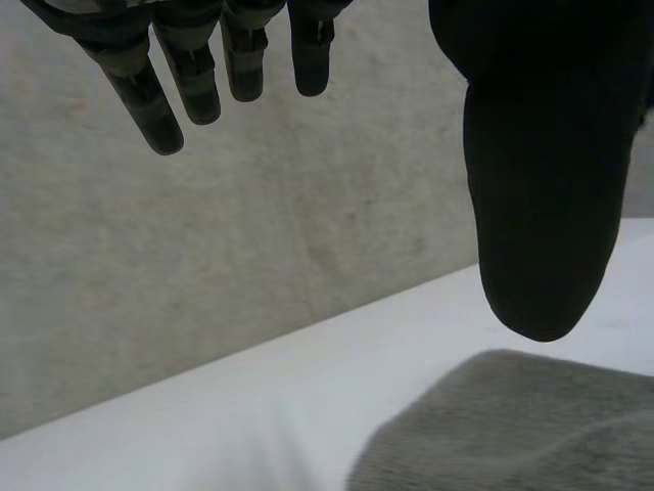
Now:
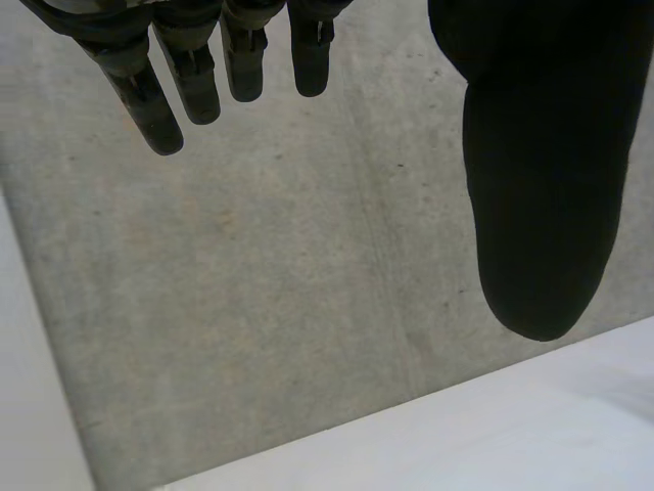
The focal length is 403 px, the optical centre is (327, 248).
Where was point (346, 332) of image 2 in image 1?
[237, 247]
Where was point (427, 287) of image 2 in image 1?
[330, 197]
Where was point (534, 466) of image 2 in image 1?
[438, 358]
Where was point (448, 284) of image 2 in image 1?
[353, 194]
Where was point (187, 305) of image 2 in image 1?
[26, 210]
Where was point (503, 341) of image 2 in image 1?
[414, 257]
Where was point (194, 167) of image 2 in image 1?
[27, 30]
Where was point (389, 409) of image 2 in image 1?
[290, 334]
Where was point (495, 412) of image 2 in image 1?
[401, 321]
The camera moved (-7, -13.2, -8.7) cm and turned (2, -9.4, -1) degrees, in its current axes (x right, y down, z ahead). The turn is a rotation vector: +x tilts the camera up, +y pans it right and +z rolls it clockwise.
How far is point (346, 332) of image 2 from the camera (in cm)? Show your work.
In image 1: (237, 247)
Lens distortion: small
Corrected for the turn = (237, 247) rotated by (-2, 9.4, 1) degrees = (304, 260)
Parallax in y = 260 − 332 = -72 px
Pixels from centre = 260 − 248 = 12 px
Depth = (focal length × move down − pixels from centre × move ahead) ÷ parallax = (403 × (-13.2) − 12 × (-8.7)) ÷ (-72) = (-5319.6 − (-104.4)) ÷ (-72) = -5215.2 ÷ (-72) = 72.4 cm
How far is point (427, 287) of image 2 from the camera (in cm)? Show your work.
In image 1: (330, 197)
Lens distortion: small
Corrected for the turn = (330, 197) rotated by (-2, 9.4, 1) degrees = (397, 211)
Parallax in y = 211 − 287 = -76 px
Pixels from centre = 211 − 248 = -37 px
Depth = (focal length × move down − pixels from centre × move ahead) ÷ parallax = (403 × (-13.2) − (-37) × (-8.7)) ÷ (-76) = (-5319.6 − 321.9) ÷ (-76) = -5641.5 ÷ (-76) = 74.2 cm
